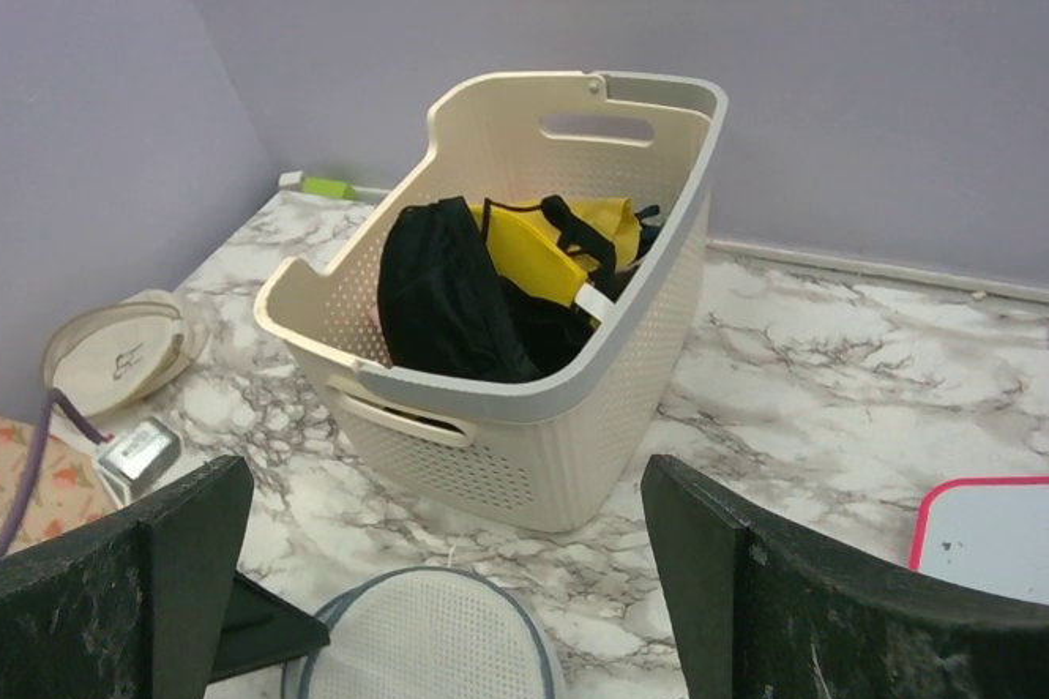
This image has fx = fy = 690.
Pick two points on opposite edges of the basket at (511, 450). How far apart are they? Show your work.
Physical size ~ 40.1 cm
Edge pixels: (398, 483), (581, 74)
Size in the image = sqrt((581 - 398)**2 + (483 - 74)**2) = 448 px
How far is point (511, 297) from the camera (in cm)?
46.4
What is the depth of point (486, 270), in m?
0.439
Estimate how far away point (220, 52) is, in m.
0.895
